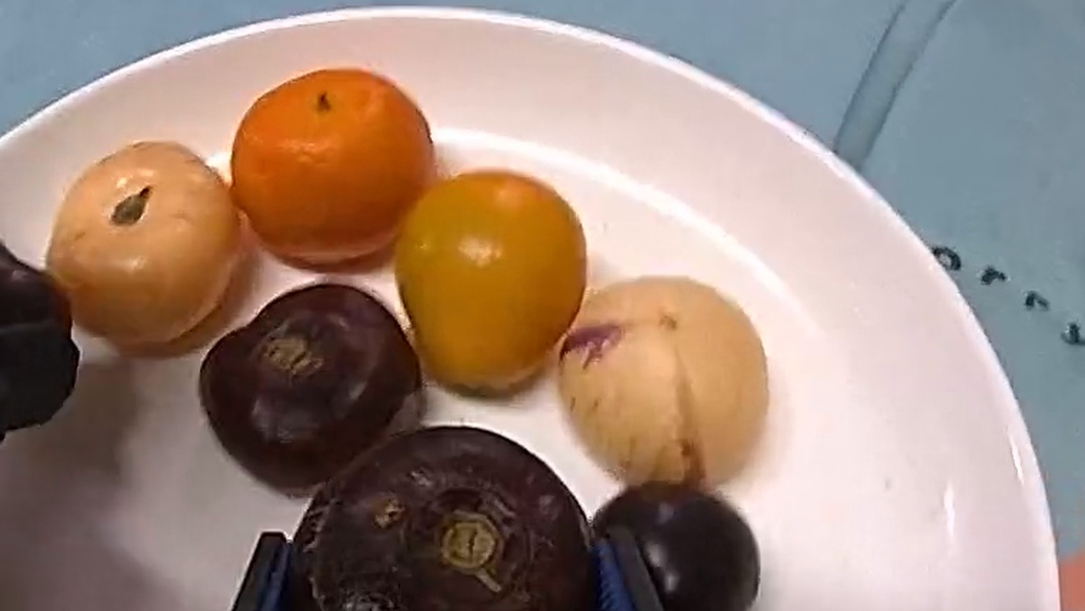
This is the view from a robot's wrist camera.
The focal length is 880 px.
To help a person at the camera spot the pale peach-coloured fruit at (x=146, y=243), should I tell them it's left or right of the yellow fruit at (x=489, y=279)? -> Left.
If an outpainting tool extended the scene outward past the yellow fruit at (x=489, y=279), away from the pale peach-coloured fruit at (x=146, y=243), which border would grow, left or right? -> Right.
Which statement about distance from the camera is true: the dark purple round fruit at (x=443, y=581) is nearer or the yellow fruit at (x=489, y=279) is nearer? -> The dark purple round fruit is nearer.
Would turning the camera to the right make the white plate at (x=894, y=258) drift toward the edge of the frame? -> No.
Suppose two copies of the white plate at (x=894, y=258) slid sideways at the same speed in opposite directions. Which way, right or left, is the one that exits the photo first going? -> Right.
